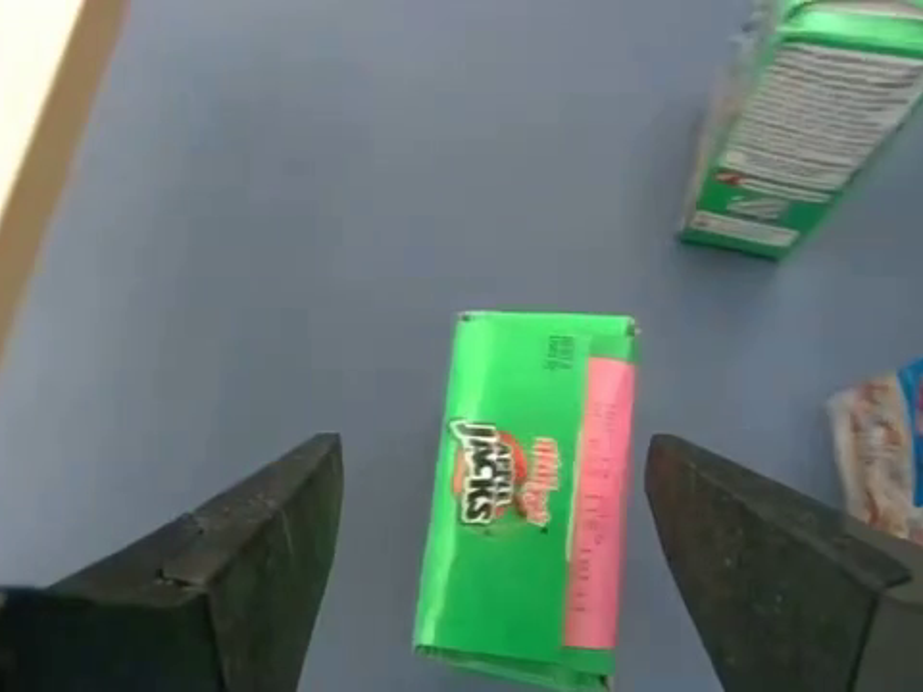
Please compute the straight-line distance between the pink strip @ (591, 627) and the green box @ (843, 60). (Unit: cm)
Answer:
13.8
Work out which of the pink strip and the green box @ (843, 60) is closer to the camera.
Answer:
pink strip
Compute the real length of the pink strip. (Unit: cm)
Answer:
5.4
